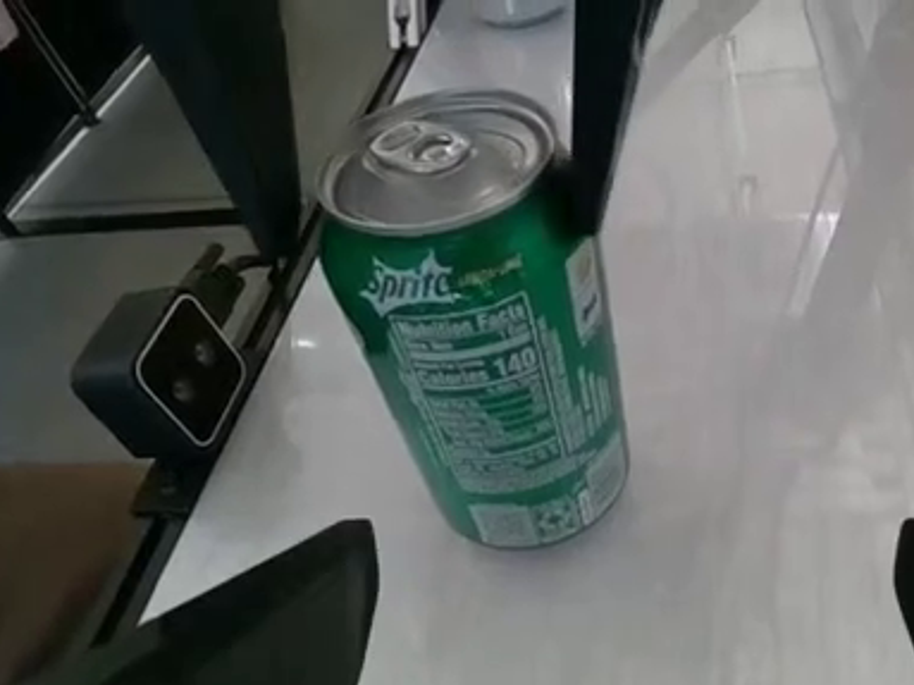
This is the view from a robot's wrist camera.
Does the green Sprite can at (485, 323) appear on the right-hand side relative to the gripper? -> No.
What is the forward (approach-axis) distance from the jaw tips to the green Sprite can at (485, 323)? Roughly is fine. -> 7 cm.
